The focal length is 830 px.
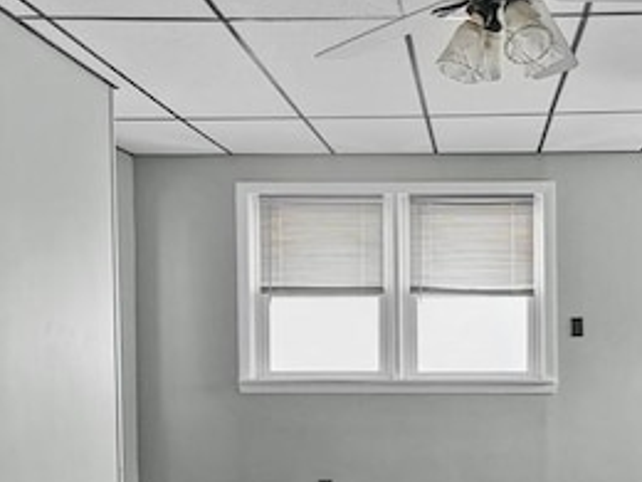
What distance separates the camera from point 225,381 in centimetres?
547

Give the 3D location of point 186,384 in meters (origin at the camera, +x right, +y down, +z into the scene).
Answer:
(-0.84, 0.93, 5.51)

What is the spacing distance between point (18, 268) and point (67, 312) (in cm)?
37

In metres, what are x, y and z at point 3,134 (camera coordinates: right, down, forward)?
(-1.10, -0.35, 3.30)

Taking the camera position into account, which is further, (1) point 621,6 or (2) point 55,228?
(2) point 55,228

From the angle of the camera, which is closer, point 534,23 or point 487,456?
point 534,23

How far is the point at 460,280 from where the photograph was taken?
17.2 ft

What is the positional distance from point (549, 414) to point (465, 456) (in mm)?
596

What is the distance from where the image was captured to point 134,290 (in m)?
5.64

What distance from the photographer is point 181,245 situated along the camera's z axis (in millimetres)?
5618

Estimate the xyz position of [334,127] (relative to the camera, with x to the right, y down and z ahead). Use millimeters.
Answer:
(97, -604, 4734)

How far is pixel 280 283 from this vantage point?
5.50 meters

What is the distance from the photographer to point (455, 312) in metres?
5.25

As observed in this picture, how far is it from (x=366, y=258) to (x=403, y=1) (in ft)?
8.57

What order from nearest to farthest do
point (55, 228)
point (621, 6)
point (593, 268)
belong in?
point (621, 6), point (55, 228), point (593, 268)

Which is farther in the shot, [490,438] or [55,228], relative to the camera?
[490,438]

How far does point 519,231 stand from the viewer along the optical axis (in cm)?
520

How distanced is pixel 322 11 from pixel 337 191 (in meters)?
2.40

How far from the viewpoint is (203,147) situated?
5.36 meters

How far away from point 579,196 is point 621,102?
1161 mm

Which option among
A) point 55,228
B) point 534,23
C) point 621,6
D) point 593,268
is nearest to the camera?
point 534,23

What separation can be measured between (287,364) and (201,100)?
1.89 m

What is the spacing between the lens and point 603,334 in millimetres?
4981
